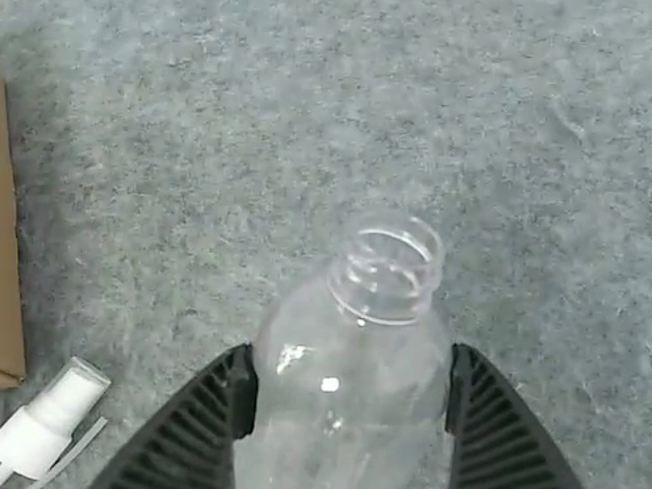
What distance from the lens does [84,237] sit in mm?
275

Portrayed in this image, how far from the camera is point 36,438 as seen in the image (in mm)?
220

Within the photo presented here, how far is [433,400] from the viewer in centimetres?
13.1

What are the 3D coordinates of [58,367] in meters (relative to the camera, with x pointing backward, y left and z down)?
(-0.252, 0.110, 0.051)

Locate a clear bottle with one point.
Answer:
[345, 414]

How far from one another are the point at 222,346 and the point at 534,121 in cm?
17.7

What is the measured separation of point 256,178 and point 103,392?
0.11m

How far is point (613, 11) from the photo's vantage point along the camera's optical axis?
0.30 m

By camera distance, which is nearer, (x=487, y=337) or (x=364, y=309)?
(x=364, y=309)

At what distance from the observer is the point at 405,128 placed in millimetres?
283

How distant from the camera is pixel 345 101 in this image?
0.958 feet

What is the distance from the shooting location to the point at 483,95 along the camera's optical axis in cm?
28.7

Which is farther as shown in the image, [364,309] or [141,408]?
[141,408]

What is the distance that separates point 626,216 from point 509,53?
0.10 meters

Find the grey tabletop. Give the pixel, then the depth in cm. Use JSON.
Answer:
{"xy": [593, 112], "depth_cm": 27.9}

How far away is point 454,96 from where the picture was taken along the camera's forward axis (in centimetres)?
28.9

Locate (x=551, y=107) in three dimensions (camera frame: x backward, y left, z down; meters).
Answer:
(-0.282, -0.108, -0.066)

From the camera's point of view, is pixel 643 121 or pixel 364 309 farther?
pixel 643 121

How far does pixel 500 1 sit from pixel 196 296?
0.707 ft
